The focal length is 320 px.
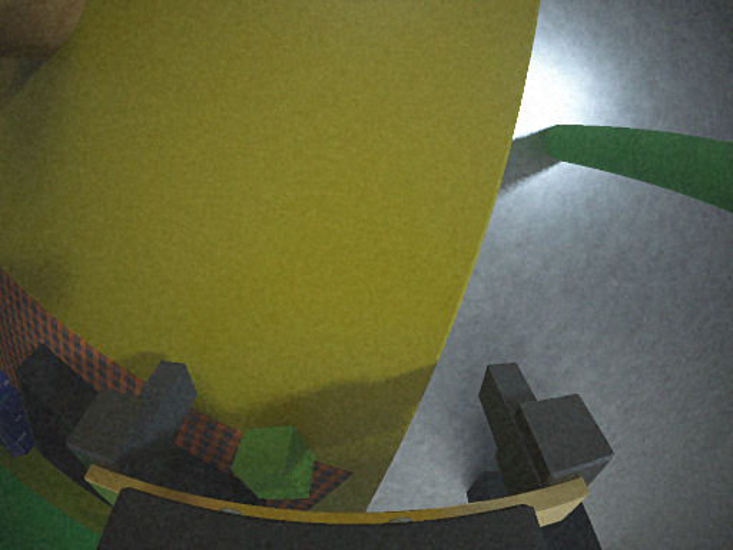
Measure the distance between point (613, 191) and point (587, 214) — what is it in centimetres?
11.0

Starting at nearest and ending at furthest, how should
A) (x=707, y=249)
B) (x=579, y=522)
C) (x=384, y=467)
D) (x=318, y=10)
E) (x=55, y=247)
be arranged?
(x=318, y=10) → (x=55, y=247) → (x=384, y=467) → (x=707, y=249) → (x=579, y=522)

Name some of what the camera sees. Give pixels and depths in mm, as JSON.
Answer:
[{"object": "block", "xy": [274, 463], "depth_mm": 105}]

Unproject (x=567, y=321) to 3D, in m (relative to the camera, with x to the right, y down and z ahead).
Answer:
(0.603, 0.140, 0.837)

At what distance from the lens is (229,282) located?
3.85 inches

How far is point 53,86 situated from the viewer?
0.065m

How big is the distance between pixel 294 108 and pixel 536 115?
74.4 cm

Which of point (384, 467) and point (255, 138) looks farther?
point (384, 467)

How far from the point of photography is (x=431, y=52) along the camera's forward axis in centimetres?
7.0

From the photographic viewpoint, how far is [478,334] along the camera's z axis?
0.847 m

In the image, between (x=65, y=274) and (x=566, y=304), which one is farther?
(x=566, y=304)

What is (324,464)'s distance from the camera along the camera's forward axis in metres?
0.137

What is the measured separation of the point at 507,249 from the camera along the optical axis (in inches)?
29.37

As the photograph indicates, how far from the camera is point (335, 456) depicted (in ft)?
0.441

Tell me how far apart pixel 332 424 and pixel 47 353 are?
0.528 feet

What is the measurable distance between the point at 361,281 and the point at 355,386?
43 mm

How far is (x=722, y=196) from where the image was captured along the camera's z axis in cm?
21.0

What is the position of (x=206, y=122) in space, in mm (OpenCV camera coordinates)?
(-45, -43, 77)
